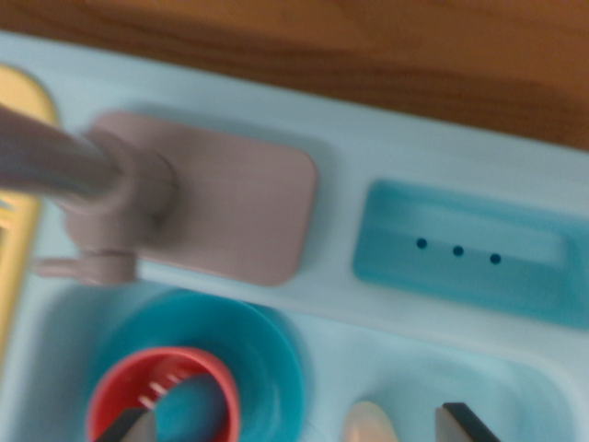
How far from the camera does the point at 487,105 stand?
1.000 feet

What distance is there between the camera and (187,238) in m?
0.194

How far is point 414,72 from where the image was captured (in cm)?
30.7

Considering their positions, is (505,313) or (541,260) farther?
(541,260)

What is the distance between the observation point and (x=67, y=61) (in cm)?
21.2

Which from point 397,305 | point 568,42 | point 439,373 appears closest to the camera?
point 397,305

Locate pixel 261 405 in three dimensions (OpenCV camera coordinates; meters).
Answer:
(-0.017, 0.082, 0.260)

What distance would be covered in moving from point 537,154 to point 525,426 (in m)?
0.119

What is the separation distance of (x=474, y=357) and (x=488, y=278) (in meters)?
0.042

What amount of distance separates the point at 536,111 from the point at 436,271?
0.393 feet

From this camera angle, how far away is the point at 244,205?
0.194 metres

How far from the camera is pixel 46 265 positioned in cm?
16.8

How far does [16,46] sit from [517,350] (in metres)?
0.218

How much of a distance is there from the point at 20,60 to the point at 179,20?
11.8cm

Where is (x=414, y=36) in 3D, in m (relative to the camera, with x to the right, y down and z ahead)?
(0.063, -0.103, 0.307)

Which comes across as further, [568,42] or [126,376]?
[568,42]

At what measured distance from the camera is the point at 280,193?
0.636ft

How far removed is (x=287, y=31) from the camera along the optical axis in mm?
310

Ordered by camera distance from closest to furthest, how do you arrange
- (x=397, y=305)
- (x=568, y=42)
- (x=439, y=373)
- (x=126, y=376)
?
(x=397, y=305) → (x=126, y=376) → (x=439, y=373) → (x=568, y=42)

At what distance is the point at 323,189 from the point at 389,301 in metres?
0.048

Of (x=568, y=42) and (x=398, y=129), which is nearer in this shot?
(x=398, y=129)

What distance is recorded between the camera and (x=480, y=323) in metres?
0.207

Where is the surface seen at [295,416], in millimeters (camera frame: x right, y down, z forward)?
(-1, 87, 258)
